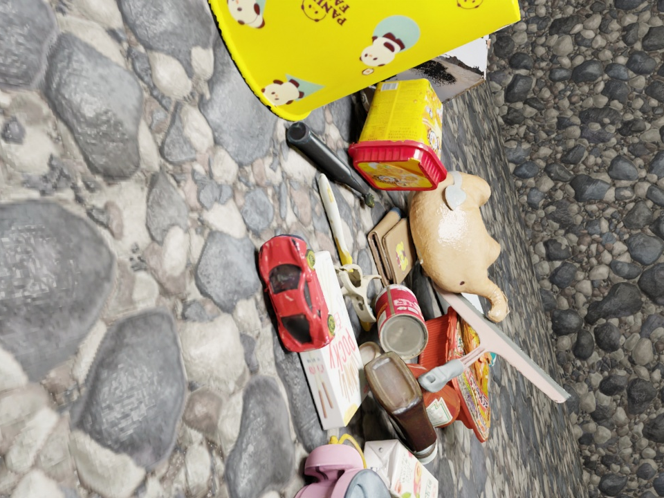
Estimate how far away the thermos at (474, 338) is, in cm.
111.5
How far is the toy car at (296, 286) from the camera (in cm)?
55.5
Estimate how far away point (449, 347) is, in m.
0.913
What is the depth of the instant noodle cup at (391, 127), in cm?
85.4
